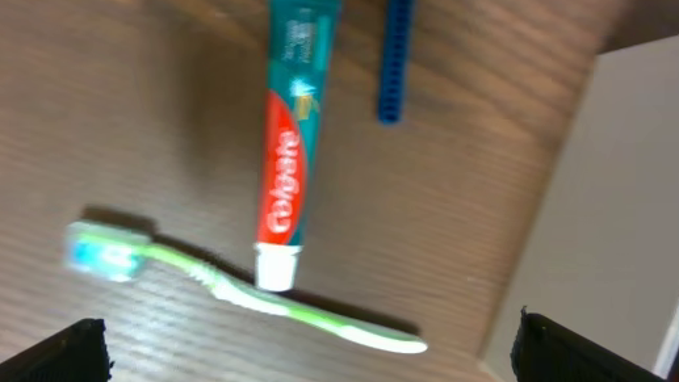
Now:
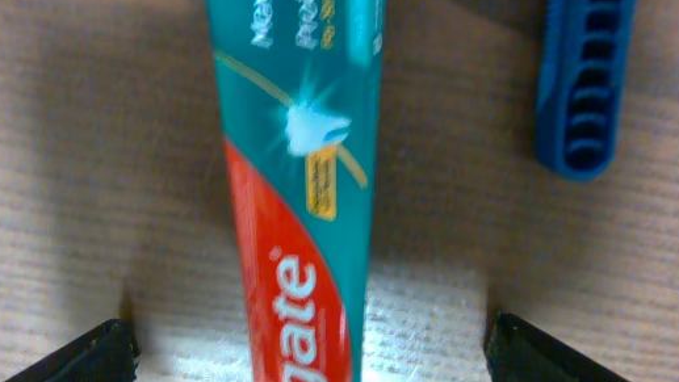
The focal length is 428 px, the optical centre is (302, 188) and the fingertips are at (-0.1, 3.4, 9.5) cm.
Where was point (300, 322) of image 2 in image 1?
[290, 156]
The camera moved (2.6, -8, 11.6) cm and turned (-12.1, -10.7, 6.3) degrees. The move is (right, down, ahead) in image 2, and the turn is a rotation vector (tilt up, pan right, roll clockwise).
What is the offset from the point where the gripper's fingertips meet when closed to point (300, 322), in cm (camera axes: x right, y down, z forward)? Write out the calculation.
In image 1: (290, 156)
Lens distortion: small
Corrected for the turn = (290, 156) rotated by (12.1, 10.7, -6.3) degrees = (363, 58)
Parallax in y = 58 - 322 = -264 px
Pixels from centre = 58 - 188 = -130 px
Depth = (focal length * move down - pixels from centre * move ahead) / parallax = (428 * (-8) - (-130) * 11.6) / (-264) = (-3424 - (-1508)) / (-264) = -1916 / (-264) = 7.3 cm
Right of the camera = (x - centre x) * depth / focal length = (300 - 302) * 7.3 / 428 = 0.0 cm
Down from the camera = (y - centre y) * depth / focal length = (322 - 188) * 7.3 / 428 = 2.3 cm
Offset = (right, down, depth) - fingertips = (0.0, 2.3, 7.3) - (-0.1, 3.4, 9.5) = (0.1, -1.1, -2.2) cm
Between the fingers? no
